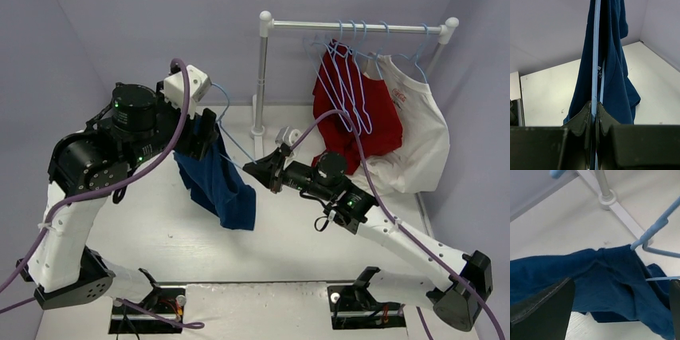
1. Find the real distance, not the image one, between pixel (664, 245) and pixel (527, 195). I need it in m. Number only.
0.461
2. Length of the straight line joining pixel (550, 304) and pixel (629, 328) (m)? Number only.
0.494
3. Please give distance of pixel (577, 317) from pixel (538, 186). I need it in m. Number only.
0.431
